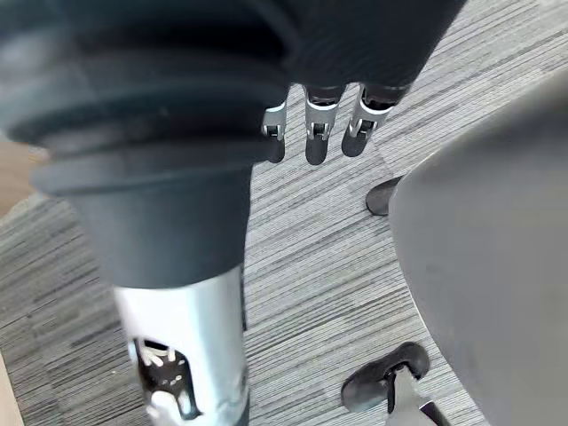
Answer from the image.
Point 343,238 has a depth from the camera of 566 mm.
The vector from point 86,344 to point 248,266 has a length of 465 mm.
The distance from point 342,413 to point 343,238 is 355 mm.
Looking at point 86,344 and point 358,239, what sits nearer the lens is point 358,239.
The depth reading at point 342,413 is 538 mm.
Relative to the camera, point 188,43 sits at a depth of 35 mm.
